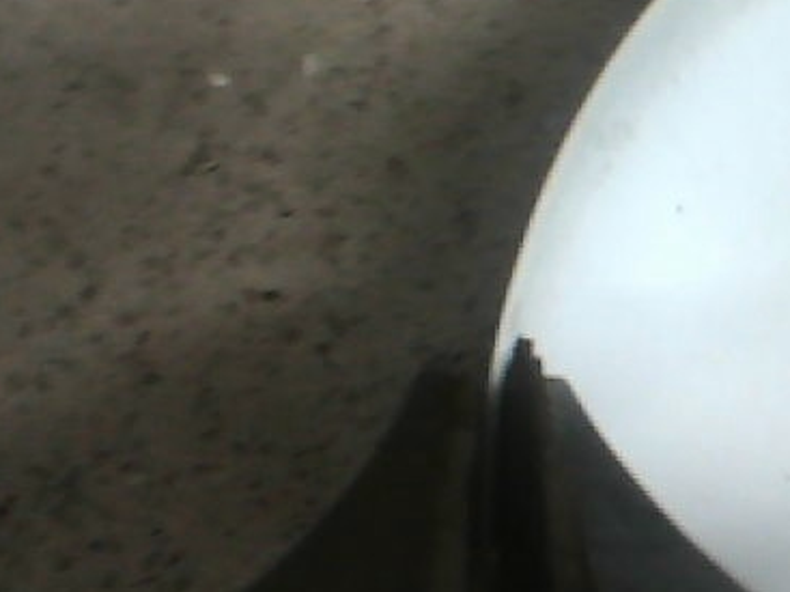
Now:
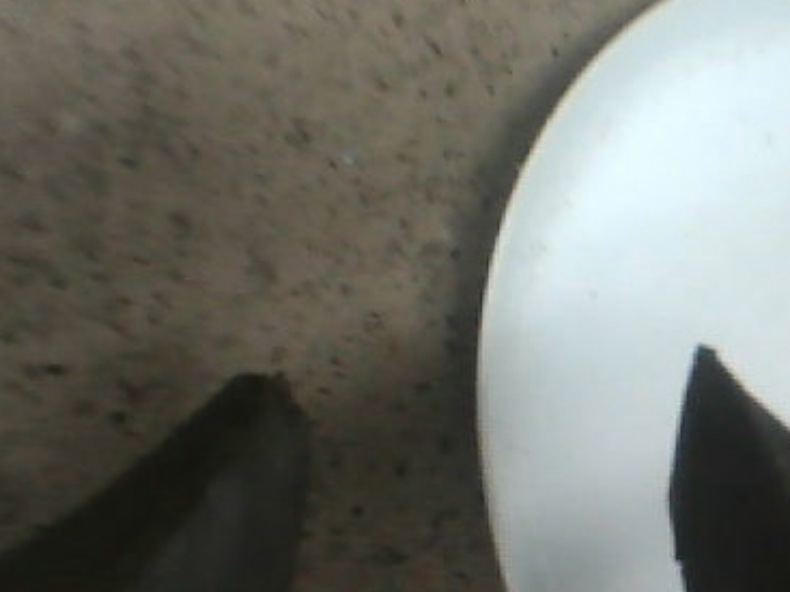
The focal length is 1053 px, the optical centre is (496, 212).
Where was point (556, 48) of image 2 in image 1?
hidden
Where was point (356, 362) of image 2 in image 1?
hidden
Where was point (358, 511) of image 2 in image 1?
hidden
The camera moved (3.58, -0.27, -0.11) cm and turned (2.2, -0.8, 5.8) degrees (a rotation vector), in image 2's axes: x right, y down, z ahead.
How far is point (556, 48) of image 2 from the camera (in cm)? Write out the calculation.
Same point in image 1: hidden, so can't triangulate
Depth by eye ≈ 21.5 cm
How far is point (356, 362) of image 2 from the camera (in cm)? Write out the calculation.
Same point in image 1: hidden, so can't triangulate
Depth by eye ≈ 18.5 cm
